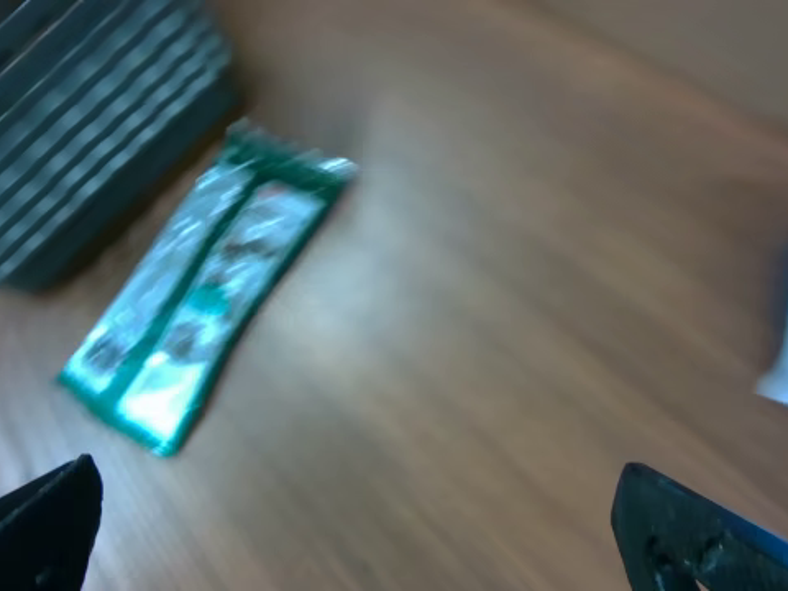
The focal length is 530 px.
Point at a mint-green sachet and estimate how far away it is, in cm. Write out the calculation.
Location: (142, 370)
Edges: (111, 424), (288, 146)
Apparent size = sqrt((288 - 111)^2 + (424 - 146)^2) = 330 px
Actual size ≈ 29.1 cm
Depth = focal length * actual size / apparent size = 530 * 29.1 / 330 = 46.7 cm
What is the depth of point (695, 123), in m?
0.426
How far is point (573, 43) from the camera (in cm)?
48.0
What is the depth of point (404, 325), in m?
0.426
